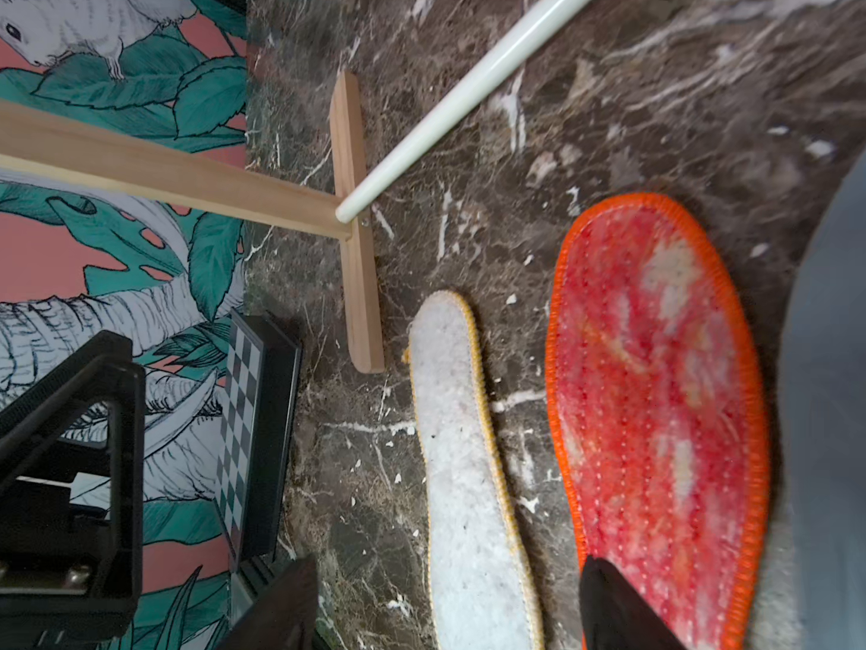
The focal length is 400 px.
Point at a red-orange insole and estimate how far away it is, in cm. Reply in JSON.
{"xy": [657, 414], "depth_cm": 14.3}
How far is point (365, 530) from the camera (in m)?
0.306
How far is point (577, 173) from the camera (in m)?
0.176
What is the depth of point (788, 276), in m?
0.122
